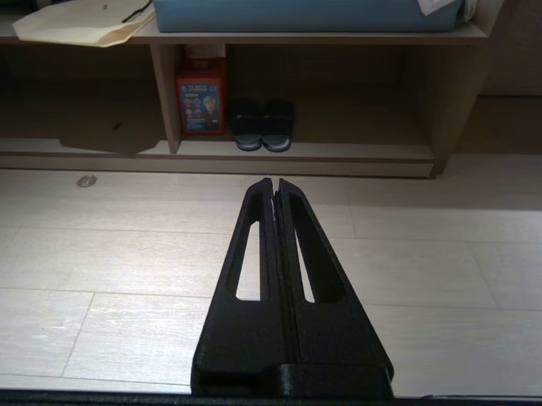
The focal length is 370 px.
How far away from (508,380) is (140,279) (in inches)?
31.70

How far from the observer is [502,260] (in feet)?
3.15

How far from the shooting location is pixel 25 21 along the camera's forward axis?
0.87m

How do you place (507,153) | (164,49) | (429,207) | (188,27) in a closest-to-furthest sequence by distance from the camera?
(188,27) < (164,49) < (429,207) < (507,153)

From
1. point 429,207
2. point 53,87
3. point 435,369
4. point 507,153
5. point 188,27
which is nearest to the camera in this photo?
point 435,369

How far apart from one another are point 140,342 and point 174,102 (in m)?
0.67

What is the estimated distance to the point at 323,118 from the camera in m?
1.27

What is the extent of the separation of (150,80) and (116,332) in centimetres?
103.2

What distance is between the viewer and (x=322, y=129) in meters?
1.23

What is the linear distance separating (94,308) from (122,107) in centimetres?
77.3

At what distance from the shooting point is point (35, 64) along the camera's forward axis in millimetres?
1405

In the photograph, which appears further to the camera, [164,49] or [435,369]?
[164,49]

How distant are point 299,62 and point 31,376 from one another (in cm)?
128.8

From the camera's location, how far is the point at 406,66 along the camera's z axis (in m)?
1.37

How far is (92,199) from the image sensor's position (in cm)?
105.7

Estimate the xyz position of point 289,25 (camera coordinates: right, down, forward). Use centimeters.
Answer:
(4.2, -42.3, 88.2)

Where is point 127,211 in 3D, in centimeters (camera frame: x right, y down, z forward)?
(-41.3, 2.3, 103.0)

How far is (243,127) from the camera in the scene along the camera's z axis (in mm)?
1169

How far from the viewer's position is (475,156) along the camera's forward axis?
1.26 meters

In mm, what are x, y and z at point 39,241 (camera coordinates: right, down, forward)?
(-621, 104, 935)

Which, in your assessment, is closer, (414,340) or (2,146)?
(414,340)

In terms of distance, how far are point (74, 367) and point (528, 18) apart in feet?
5.71

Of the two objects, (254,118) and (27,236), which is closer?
(27,236)
